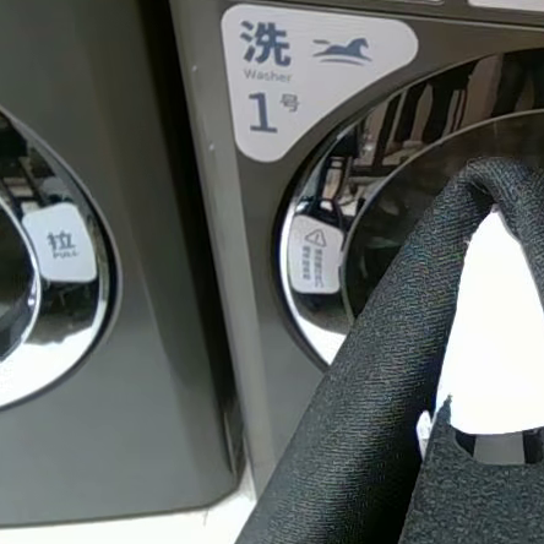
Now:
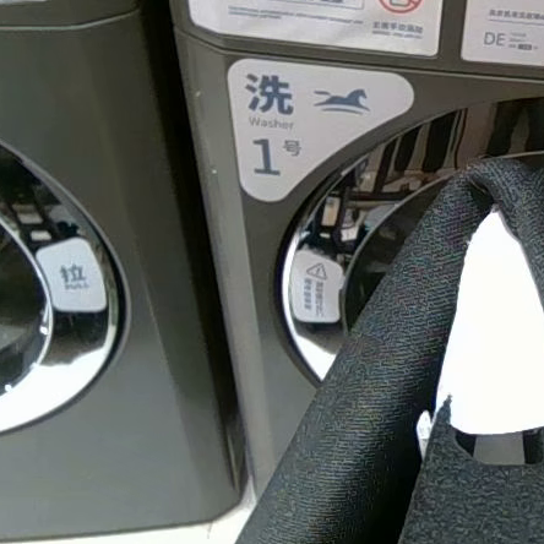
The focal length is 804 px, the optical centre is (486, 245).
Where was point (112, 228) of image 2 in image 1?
[102, 194]
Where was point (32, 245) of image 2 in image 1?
[18, 211]
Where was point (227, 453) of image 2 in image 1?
[224, 437]
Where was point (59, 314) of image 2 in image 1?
[47, 285]
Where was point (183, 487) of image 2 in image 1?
[178, 472]
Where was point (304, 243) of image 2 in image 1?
[303, 211]
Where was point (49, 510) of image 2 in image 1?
[40, 495]
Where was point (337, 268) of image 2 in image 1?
[337, 235]
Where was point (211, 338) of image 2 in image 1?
[206, 314]
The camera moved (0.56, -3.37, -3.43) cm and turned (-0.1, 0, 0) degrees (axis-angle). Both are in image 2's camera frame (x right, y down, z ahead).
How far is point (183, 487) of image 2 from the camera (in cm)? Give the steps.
Match in image 1: (178, 472)
Lens distortion: small
With the camera's turn undone = (178, 472) rotated by (0.1, 0, 0) degrees = (178, 470)
Disparity in y = 470 - 487 = -17 px
Pixels from centre = 470 - 245 = 225 px
Depth = (focal length * move down - pixels from centre * move ahead) / disparity = (804 * (-3.37) - 225 * (-3.43)) / (-17) = (-2709.48 - (-771.75)) / (-17) = -1937.73 / (-17) = 114.0 cm
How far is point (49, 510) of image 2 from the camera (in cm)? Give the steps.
Match in image 1: (40, 495)
Lens distortion: small
With the camera's turn undone = (40, 495) rotated by (0.1, 0, 0) degrees = (40, 493)
Disparity in y = 493 - 510 = -17 px
Pixels from centre = 493 - 245 = 248 px
Depth = (focal length * move down - pixels from centre * move ahead) / disparity = (804 * (-3.37) - 248 * (-3.43)) / (-17) = (-2709.48 - (-850.64)) / (-17) = -1858.84 / (-17) = 109.3 cm
